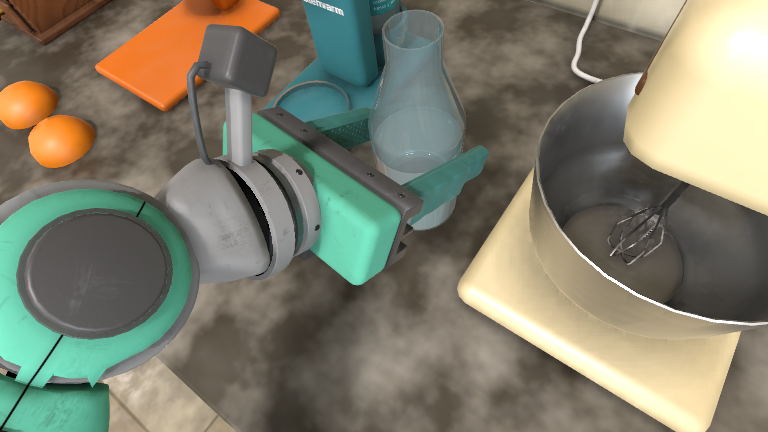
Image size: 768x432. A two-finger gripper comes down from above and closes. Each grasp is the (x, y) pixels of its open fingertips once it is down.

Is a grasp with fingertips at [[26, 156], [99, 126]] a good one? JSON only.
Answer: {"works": true}

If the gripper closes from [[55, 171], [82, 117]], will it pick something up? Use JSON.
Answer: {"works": true}

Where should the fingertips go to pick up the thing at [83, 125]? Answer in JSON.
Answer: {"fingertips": [[31, 168], [96, 119]]}

